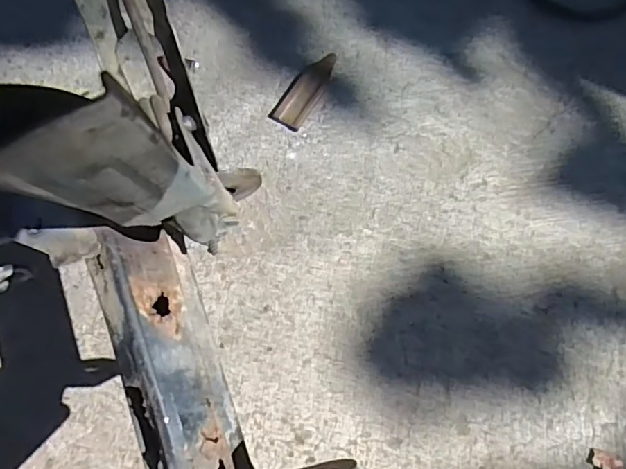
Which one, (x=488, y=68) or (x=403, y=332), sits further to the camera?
(x=488, y=68)

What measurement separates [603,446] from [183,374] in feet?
0.97

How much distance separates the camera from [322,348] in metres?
0.36

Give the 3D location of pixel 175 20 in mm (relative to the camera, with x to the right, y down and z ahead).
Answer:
(-107, -166, 414)

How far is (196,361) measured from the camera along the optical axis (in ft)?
0.67

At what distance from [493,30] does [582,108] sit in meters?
0.09

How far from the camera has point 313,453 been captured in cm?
35.3

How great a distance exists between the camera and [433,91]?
1.310 feet

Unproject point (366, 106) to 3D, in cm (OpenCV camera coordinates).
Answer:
(4.0, -9.5, 39.8)

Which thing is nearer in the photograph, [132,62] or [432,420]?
[432,420]

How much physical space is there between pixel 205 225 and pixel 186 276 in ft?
0.24

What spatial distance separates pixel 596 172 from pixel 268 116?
24.0 centimetres

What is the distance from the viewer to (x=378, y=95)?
1.310 feet

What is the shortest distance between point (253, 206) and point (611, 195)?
25.5 cm

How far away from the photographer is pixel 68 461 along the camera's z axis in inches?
13.84

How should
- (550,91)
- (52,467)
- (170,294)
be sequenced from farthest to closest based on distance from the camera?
(550,91), (52,467), (170,294)

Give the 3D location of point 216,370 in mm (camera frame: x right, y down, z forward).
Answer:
(-40, 56, 223)

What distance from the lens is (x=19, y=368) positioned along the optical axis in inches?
14.23

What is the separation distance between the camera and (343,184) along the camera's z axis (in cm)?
38.7

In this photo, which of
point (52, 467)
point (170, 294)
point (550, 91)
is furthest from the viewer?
point (550, 91)

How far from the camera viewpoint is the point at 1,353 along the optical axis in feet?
1.20

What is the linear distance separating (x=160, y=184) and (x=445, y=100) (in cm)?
32.3

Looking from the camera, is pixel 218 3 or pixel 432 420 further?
pixel 218 3
